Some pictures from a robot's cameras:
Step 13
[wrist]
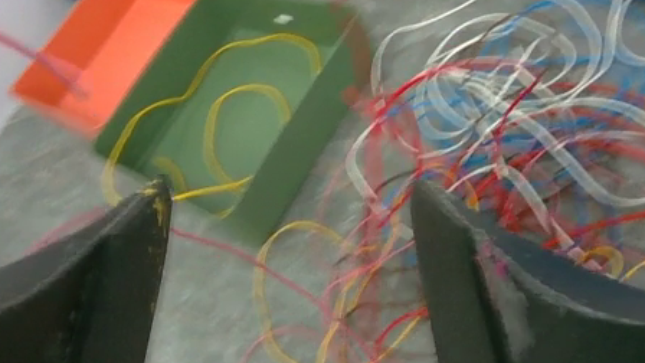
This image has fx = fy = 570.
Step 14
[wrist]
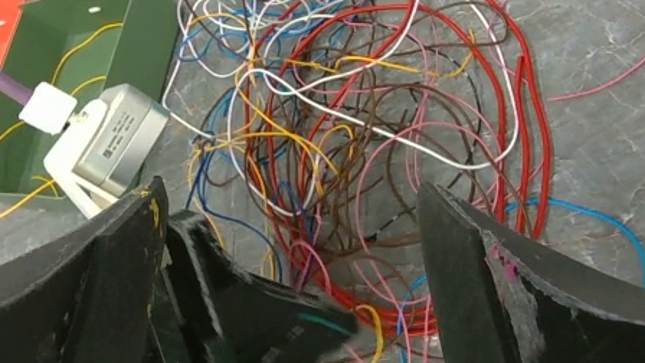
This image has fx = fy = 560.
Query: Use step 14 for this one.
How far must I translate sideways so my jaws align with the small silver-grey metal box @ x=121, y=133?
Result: left: 2.7 in
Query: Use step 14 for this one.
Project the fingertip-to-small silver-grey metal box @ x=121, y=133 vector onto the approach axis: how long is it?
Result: roughly 2.4 in
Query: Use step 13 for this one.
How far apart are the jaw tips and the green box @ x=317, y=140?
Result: roughly 11.8 in
